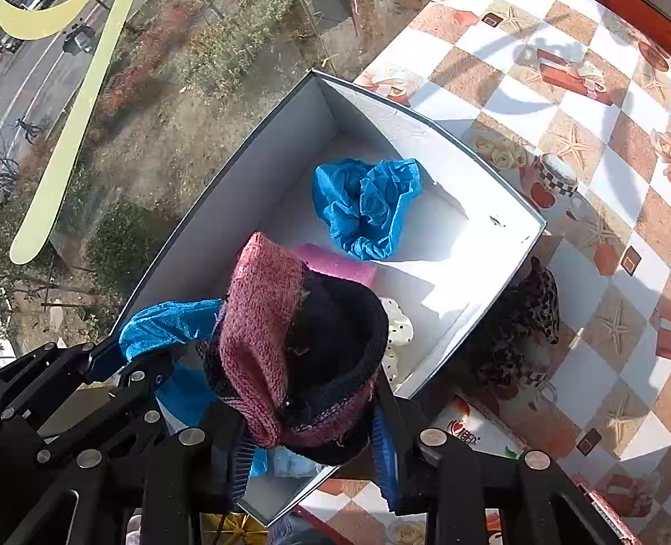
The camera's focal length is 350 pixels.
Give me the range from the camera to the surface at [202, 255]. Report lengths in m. 0.284 m
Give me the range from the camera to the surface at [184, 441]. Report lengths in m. 0.071 m
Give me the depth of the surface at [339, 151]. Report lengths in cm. 32.0 cm
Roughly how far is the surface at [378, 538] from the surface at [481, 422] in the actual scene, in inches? 6.8 in
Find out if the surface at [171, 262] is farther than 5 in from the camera Yes
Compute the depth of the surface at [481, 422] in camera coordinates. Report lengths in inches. 8.2 in
